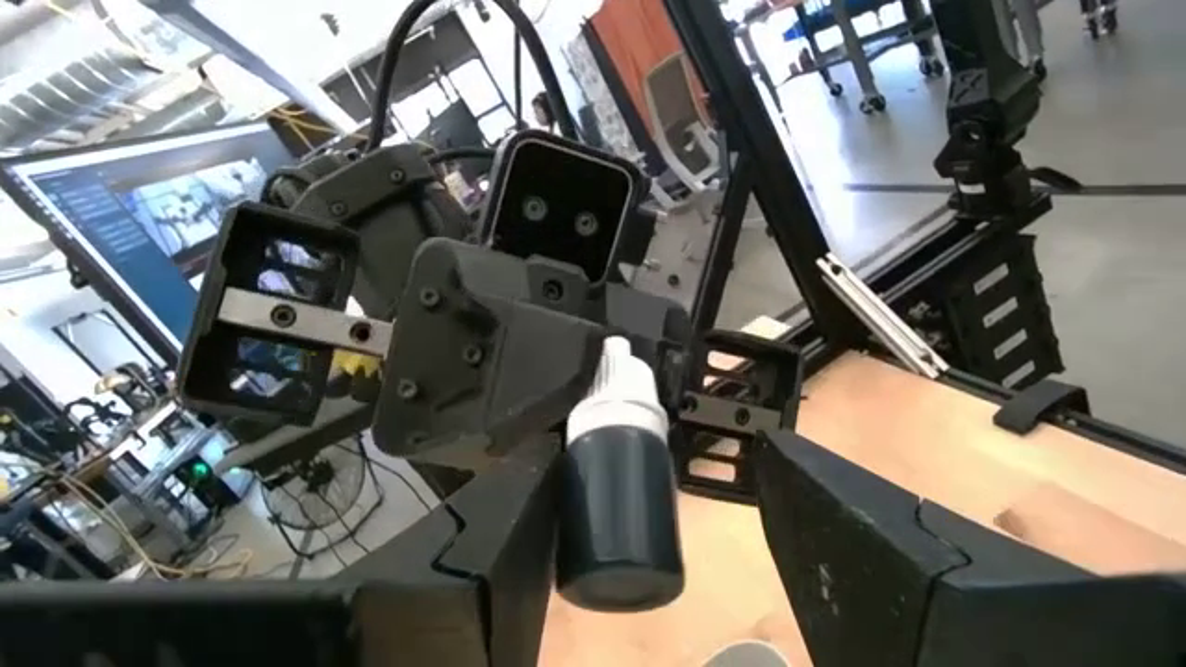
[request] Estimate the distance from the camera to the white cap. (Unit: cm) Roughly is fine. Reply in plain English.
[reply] 10cm from the camera.
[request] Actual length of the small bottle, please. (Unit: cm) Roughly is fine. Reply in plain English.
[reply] Maybe 5cm.
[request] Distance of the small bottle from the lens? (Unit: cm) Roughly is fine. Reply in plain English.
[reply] 8cm from the camera.
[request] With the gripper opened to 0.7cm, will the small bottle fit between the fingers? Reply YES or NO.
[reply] NO
